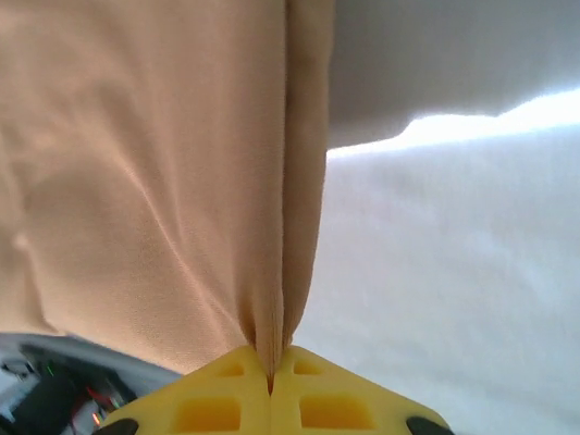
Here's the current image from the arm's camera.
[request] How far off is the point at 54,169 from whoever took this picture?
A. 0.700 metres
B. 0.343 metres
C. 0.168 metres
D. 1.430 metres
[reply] C
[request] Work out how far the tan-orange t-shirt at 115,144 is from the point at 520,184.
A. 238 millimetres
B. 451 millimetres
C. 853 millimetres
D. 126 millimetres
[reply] D
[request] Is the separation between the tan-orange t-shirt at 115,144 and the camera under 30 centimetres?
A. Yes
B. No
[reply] A
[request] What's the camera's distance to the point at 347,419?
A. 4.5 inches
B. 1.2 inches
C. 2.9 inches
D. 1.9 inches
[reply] C
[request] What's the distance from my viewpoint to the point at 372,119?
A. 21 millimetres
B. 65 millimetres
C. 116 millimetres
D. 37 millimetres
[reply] C
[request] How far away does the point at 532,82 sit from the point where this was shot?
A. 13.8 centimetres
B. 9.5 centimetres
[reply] B
